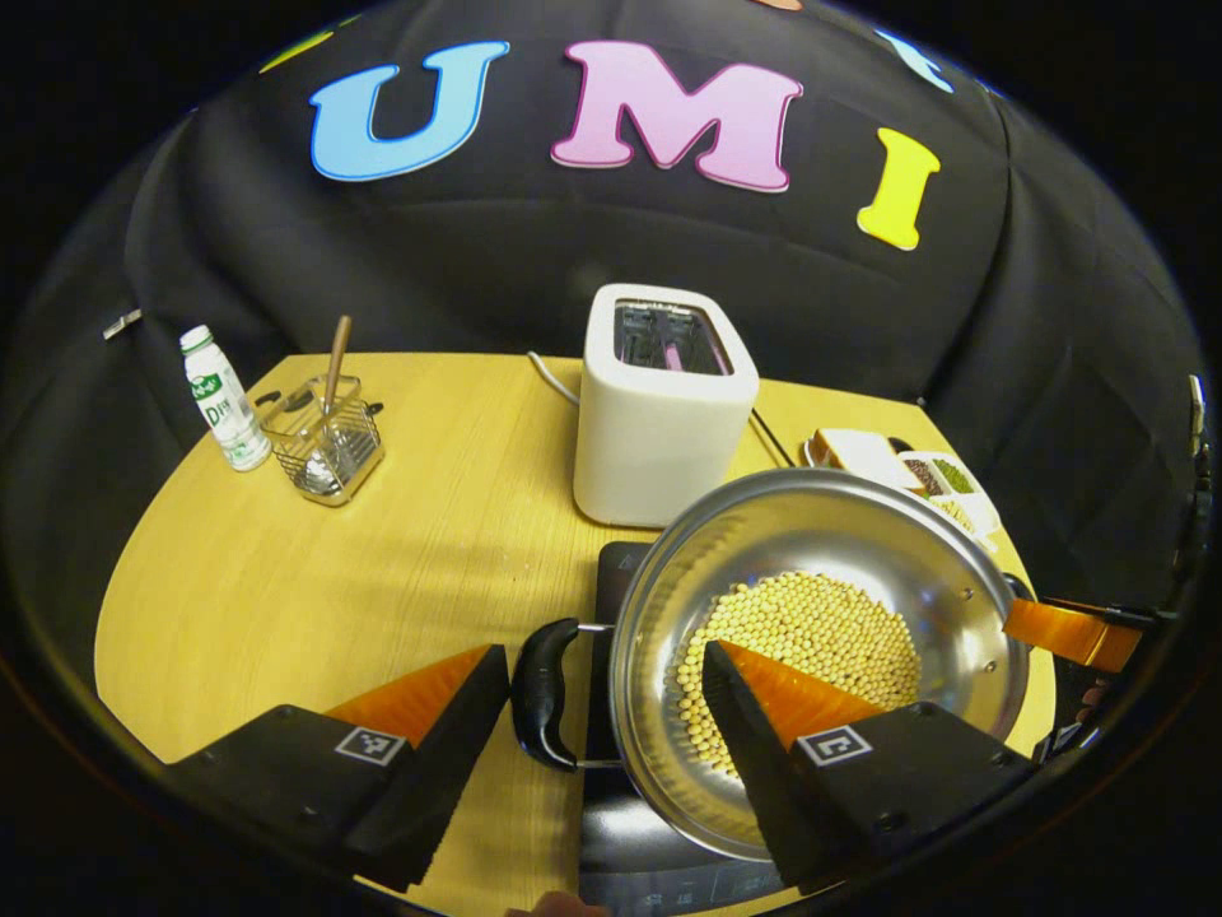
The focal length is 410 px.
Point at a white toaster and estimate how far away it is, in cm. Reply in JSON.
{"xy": [671, 377], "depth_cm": 25.5}
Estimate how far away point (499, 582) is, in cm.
31.0
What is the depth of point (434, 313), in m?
0.61
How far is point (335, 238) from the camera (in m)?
0.46
